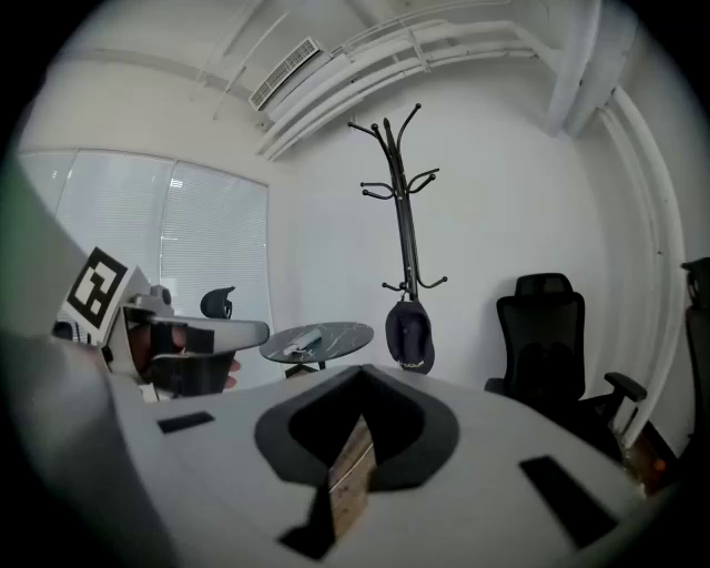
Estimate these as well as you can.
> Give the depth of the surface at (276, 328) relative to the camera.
around 174.5 cm
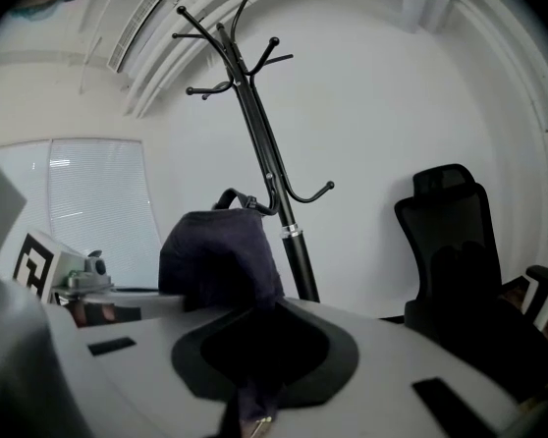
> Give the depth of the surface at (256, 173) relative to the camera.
around 104.1 cm
